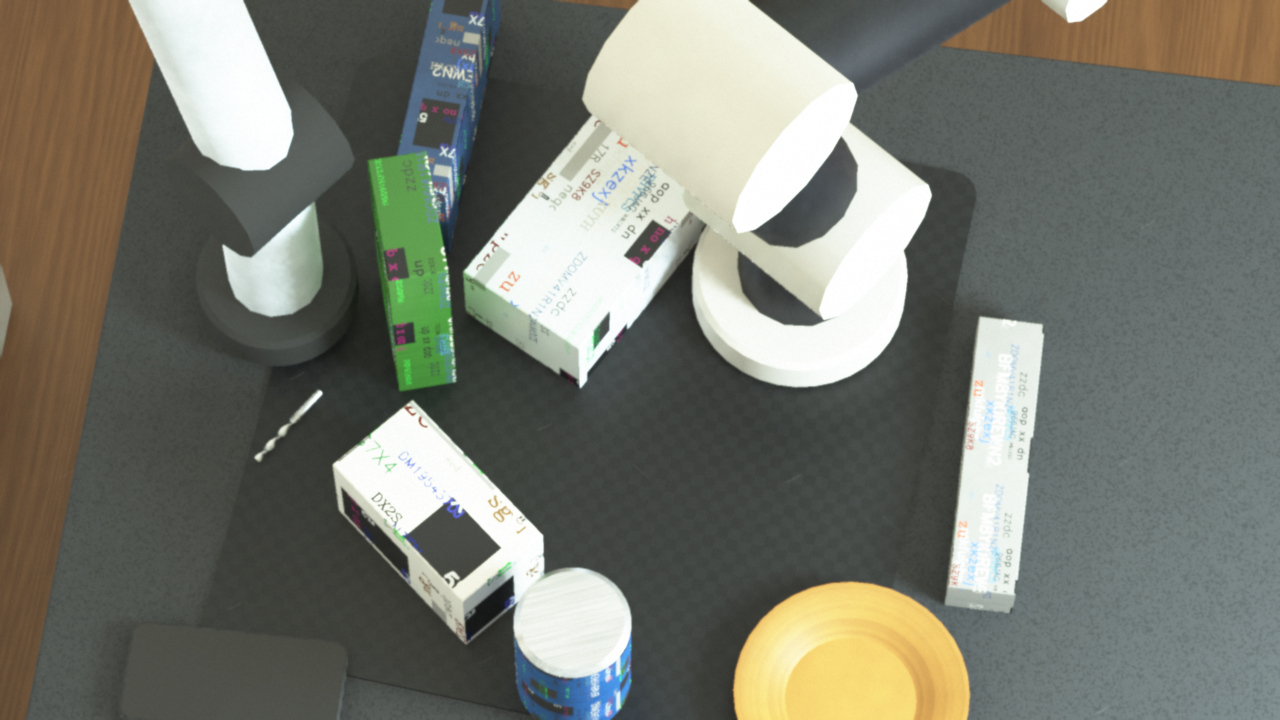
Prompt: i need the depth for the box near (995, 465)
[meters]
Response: Around 3.04 m.

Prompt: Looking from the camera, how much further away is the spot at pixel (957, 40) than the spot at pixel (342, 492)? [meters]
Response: Around 0.94 m.

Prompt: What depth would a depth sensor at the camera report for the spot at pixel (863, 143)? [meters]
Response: Around 2.96 m.

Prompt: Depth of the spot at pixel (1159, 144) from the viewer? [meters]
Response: Around 3.17 m.

